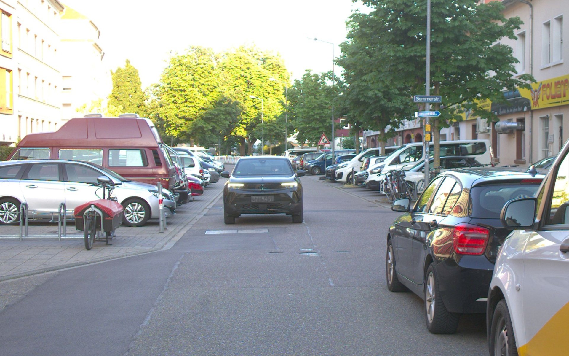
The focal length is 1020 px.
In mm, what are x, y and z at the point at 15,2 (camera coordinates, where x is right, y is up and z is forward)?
(-16491, 10538, 62674)

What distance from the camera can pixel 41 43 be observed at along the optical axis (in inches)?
2826

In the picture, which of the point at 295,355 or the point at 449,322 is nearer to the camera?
the point at 295,355

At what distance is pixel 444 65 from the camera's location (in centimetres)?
3309

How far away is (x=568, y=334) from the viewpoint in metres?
4.78

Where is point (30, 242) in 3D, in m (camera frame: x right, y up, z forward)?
(-4.51, -1.20, 18.20)

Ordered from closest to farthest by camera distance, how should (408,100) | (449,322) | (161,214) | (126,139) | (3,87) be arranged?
1. (449,322)
2. (161,214)
3. (126,139)
4. (408,100)
5. (3,87)

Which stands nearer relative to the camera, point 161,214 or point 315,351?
point 315,351

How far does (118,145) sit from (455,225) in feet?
56.5

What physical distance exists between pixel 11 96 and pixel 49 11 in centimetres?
1572

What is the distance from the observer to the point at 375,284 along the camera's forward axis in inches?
480

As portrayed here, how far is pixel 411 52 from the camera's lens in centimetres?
3224

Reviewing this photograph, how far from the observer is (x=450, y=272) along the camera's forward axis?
326 inches

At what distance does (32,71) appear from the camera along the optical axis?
224ft

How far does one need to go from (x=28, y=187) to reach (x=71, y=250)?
602 cm

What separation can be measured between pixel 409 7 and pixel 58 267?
20085mm

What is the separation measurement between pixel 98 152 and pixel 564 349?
68.0 ft

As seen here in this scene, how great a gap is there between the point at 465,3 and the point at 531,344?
27162mm

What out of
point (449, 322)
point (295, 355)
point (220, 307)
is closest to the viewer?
point (295, 355)

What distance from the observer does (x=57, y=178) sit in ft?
74.6

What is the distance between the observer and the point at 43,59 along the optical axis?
7232cm

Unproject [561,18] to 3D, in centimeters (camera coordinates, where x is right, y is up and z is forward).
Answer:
(1022, 568, 3724)

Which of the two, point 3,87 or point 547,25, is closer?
point 547,25
